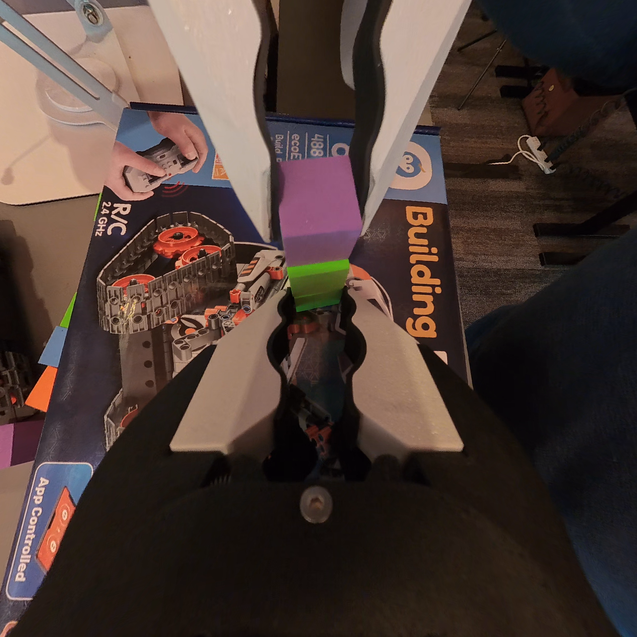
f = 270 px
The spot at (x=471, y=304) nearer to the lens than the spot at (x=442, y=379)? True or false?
false
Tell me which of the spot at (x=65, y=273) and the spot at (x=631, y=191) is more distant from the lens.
I think the spot at (x=631, y=191).
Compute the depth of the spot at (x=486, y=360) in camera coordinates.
Close to 0.274 m.
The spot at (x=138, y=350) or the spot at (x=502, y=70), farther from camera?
It would be the spot at (x=502, y=70).
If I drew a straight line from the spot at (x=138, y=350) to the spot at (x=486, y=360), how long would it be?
About 0.300 m, straight-line.
